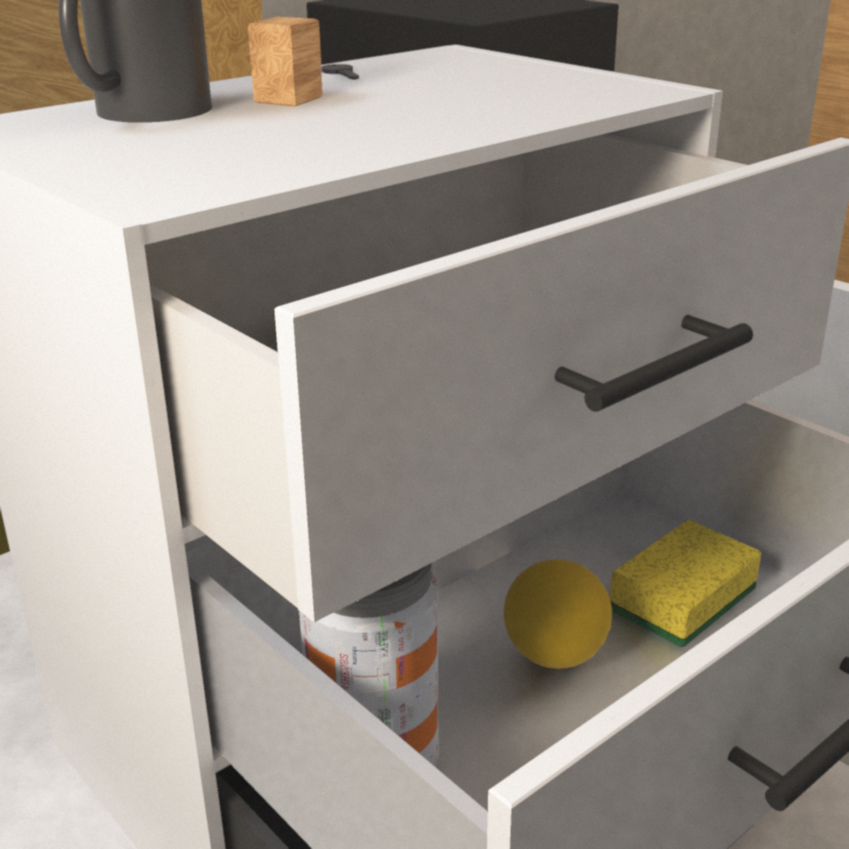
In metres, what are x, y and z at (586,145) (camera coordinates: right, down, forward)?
(0.116, -0.200, 0.788)

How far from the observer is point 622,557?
31.15 inches

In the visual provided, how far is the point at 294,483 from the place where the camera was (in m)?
0.453

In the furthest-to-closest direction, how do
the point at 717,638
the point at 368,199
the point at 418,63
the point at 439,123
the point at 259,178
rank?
the point at 418,63 > the point at 368,199 > the point at 439,123 > the point at 259,178 > the point at 717,638

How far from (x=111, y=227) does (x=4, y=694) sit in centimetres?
58.0

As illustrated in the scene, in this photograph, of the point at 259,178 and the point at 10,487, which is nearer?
the point at 259,178

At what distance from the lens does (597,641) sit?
65.9 cm

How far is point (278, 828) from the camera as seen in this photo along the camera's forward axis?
2.541 ft

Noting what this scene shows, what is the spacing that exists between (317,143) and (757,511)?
40.3 centimetres

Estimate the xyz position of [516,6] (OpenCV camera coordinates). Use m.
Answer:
(0.262, -1.188, 3.116)

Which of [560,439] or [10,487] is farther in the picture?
[10,487]

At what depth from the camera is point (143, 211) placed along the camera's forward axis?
0.493 meters

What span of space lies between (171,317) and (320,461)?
0.353ft

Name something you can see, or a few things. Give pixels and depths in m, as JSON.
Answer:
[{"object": "ball", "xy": [557, 613], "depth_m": 0.648}, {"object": "block", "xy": [285, 60], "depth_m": 0.675}]

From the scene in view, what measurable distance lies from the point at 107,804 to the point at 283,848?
9.53 inches

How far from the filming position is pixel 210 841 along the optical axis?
0.644 metres

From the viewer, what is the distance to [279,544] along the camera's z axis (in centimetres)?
48.5

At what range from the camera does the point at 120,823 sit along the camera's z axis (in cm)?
78.8
